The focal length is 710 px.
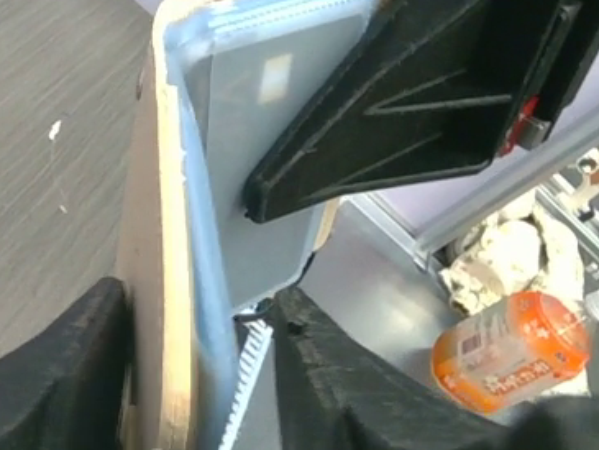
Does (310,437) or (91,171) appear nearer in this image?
(310,437)

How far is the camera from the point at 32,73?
0.663 metres

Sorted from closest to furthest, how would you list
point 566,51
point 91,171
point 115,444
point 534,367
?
point 115,444, point 566,51, point 91,171, point 534,367

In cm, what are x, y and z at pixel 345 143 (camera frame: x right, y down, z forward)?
(1.1, -2.0, 17.9)

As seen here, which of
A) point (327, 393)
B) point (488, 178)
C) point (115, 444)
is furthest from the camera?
point (488, 178)

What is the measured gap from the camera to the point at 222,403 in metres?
0.108

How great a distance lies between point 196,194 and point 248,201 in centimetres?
5.5

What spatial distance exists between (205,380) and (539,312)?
722mm

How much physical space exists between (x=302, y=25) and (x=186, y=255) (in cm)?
6.7

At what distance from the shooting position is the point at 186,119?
12.3 centimetres

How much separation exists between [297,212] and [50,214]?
0.452m

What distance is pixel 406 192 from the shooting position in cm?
97.0

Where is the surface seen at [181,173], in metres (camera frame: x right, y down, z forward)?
(-0.020, -0.009, 0.116)

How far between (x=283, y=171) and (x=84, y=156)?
528 millimetres

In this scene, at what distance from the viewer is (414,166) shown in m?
0.204

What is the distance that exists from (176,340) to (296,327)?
0.064 ft

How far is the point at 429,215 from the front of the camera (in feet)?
3.221

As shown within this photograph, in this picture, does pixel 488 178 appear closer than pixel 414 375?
No

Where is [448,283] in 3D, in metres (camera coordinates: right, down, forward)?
(0.192, 0.076, 0.971)

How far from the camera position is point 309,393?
92 millimetres

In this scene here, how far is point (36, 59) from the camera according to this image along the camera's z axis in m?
0.680

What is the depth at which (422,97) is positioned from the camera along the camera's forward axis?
18.9 centimetres

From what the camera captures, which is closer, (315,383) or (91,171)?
(315,383)
